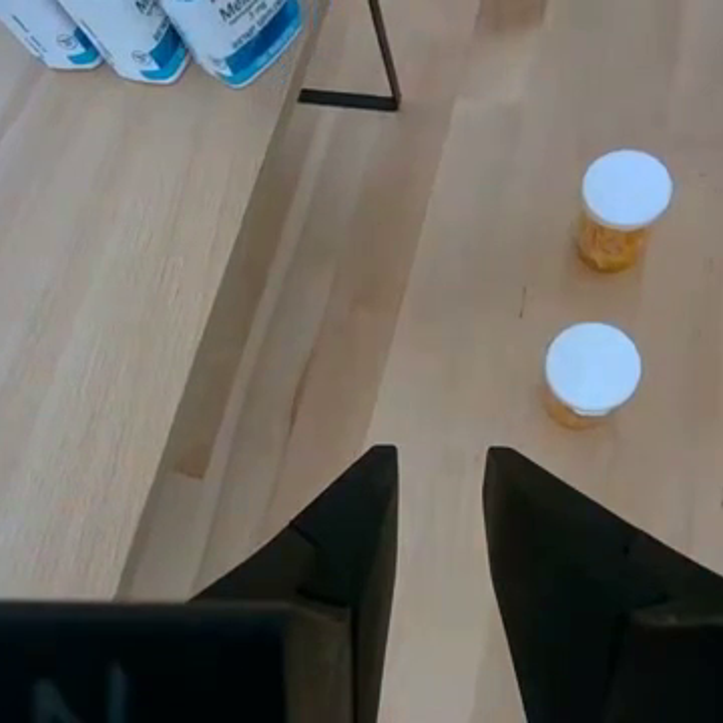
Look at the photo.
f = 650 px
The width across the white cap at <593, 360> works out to 4 centimeters.
